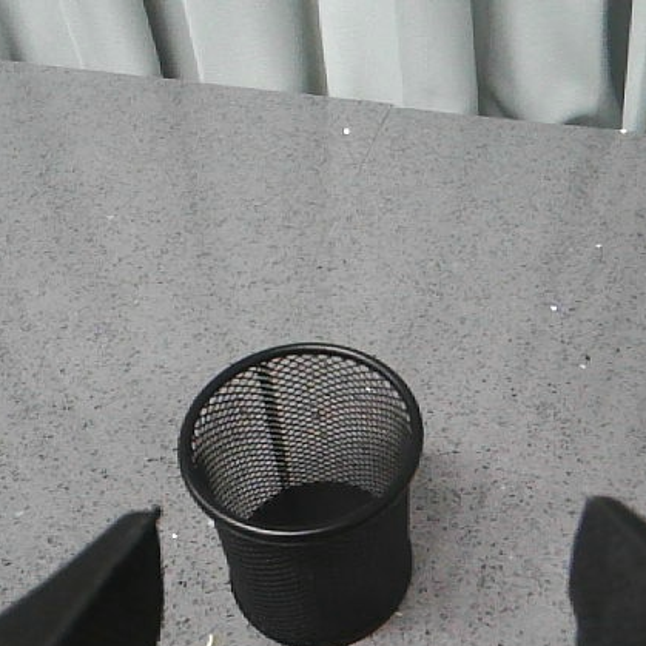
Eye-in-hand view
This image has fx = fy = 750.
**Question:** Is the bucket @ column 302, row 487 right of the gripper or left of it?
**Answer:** left

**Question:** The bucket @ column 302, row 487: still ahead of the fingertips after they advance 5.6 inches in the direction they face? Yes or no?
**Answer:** yes

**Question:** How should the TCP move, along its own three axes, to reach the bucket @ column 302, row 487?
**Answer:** 1.2 inches left, 4.5 inches down, 8.4 inches forward

